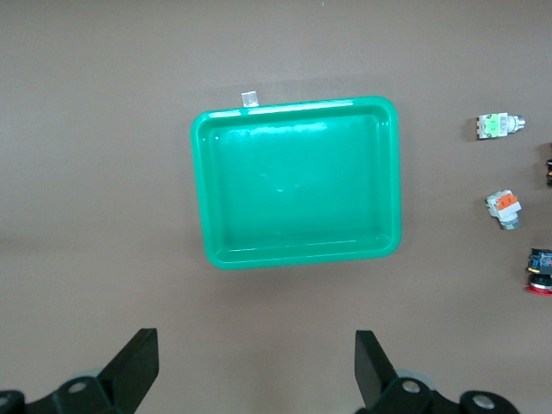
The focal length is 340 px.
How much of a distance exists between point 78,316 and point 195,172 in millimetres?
357

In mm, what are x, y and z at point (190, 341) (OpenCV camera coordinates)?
(-165, 245, 622)

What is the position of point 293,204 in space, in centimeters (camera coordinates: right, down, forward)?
(2.6, -1.0, 57.8)

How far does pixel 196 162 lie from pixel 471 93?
466 millimetres

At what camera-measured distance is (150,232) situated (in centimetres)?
58.8

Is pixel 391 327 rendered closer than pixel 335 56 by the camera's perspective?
No

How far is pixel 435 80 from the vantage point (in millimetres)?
543

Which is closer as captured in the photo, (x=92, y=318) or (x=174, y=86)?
(x=174, y=86)

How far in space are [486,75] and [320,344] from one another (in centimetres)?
54.5

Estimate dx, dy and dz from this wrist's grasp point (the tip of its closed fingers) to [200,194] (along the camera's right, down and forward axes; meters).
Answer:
(-0.118, -0.089, 0.383)

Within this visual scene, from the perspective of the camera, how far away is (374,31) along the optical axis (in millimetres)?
530

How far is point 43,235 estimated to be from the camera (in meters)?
0.589

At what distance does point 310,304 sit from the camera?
608mm

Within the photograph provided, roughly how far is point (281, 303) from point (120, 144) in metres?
0.394

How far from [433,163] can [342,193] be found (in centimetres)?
16.2

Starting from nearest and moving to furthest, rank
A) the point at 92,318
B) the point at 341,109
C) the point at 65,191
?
the point at 341,109 < the point at 65,191 < the point at 92,318

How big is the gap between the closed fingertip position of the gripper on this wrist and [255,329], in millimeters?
481

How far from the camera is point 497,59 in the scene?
53.8cm

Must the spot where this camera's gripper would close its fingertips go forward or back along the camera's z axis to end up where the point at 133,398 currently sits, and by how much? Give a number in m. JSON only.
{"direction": "back", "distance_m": 0.039}

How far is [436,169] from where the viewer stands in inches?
22.37

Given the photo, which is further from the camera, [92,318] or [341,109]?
[92,318]

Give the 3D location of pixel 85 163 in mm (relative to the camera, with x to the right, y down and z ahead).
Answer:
(-330, -81, 568)

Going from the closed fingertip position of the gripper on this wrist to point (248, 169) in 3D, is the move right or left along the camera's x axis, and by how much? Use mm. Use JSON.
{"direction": "left", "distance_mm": 40}

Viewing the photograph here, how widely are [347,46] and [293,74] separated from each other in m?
0.096

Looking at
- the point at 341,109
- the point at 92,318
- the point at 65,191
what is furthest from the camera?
the point at 92,318

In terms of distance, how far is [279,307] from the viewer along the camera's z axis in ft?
2.000

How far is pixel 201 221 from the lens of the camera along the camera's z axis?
1.828ft
